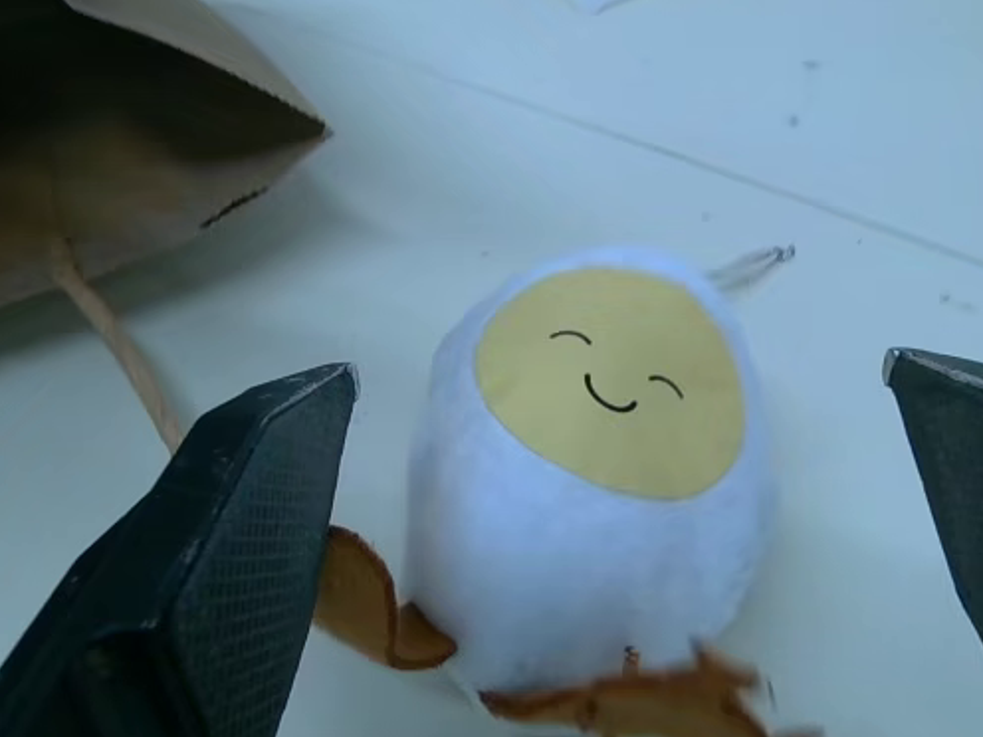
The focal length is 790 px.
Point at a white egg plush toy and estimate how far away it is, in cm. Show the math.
Pixel: (597, 442)
Edge pixels: (504, 287), (576, 731)
Apparent size = sqrt((576 - 504)**2 + (731 - 287)**2) = 450 px
True size ~ 7.5 cm
Depth = focal length * true size / apparent size = 790 * 7.5 / 450 = 13.2 cm
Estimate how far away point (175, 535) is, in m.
0.06
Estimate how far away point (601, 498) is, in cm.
11.6
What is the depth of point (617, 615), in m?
0.12
